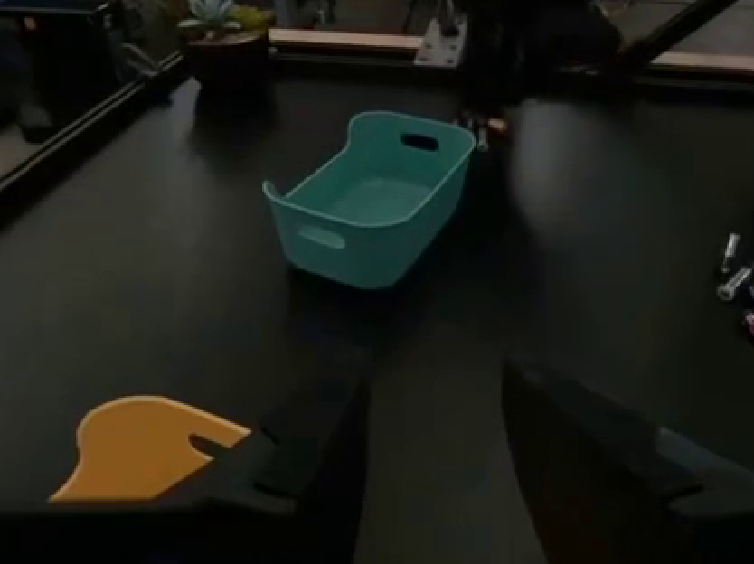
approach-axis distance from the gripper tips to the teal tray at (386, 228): 0.23 m
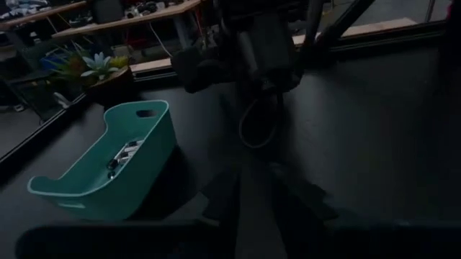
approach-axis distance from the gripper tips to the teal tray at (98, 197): 0.07 m
